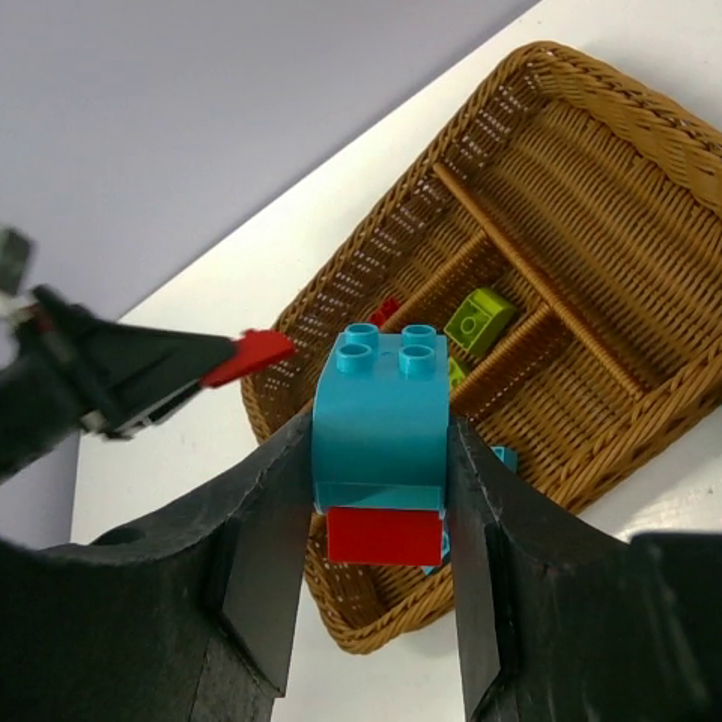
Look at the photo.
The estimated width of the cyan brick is 0.032m.
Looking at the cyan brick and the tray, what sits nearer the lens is the cyan brick.
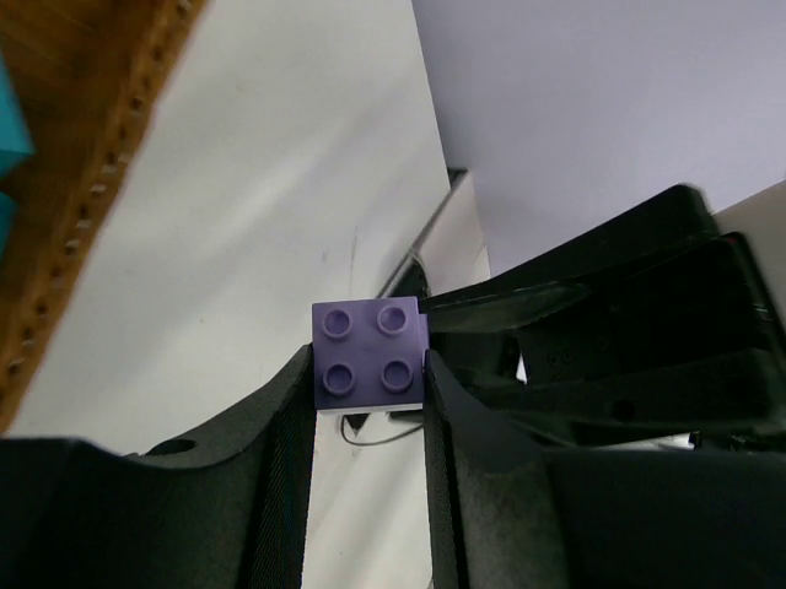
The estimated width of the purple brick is 0.030m.
